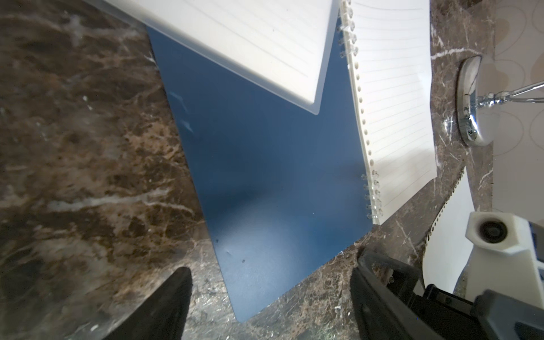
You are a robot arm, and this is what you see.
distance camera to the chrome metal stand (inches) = 11.8
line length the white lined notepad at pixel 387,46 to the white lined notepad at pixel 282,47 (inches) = 5.7
